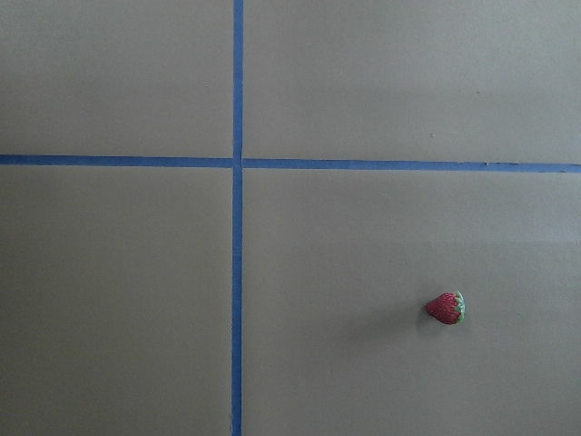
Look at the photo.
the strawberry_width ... 36mm
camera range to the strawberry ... 414mm
